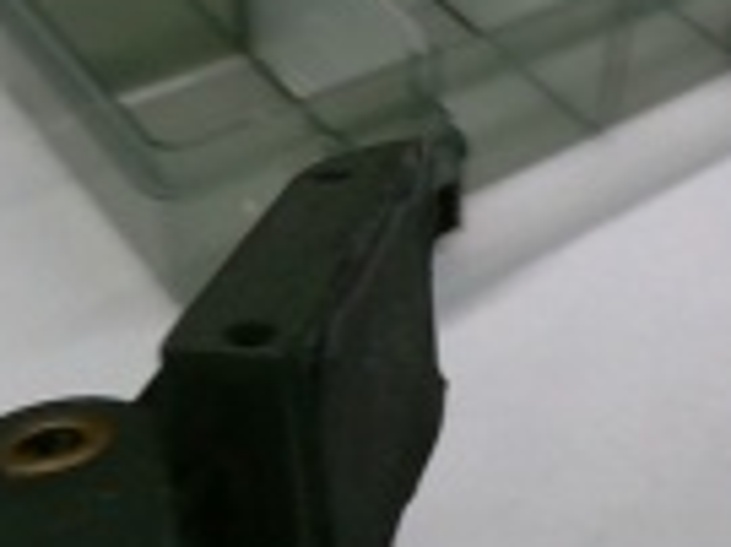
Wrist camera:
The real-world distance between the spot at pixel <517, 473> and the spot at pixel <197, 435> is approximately 12.6 cm.
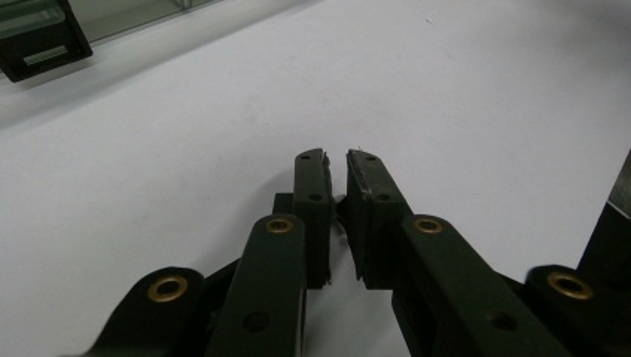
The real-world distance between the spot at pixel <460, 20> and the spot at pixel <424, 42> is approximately 3.9 cm.
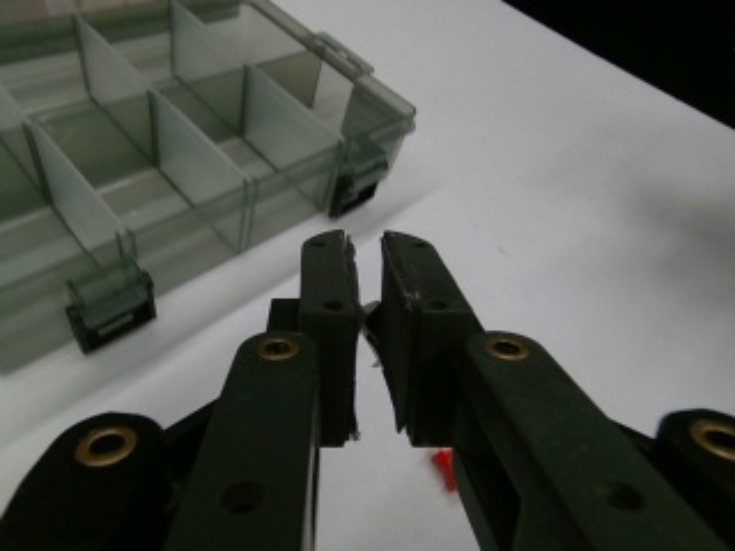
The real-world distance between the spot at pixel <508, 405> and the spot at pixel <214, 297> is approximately 15.0 cm.
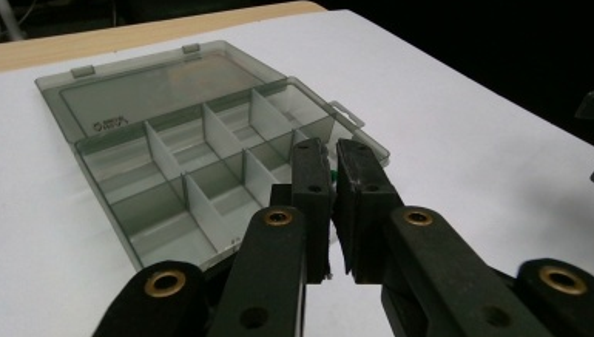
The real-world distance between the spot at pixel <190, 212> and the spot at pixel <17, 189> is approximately 12.5 cm.
